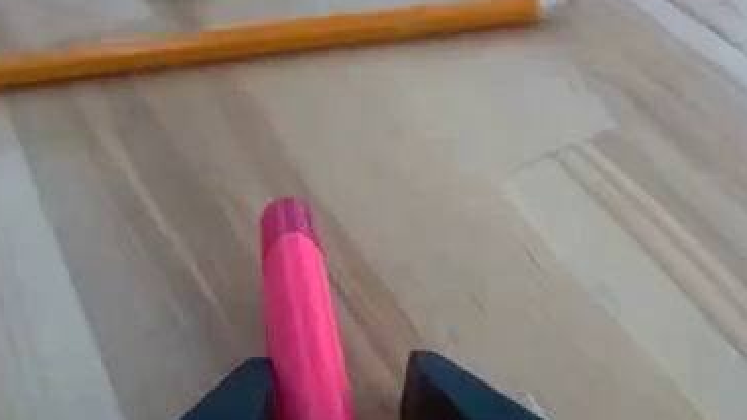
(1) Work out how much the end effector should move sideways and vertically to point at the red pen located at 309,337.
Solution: Left 0.006 metres, then up 0.011 metres
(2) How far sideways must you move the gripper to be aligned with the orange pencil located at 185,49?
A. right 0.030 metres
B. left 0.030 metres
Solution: B
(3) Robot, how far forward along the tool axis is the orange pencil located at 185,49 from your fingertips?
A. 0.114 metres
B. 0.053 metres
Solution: B
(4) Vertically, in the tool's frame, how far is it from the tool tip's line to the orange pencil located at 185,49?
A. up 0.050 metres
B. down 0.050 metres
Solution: A
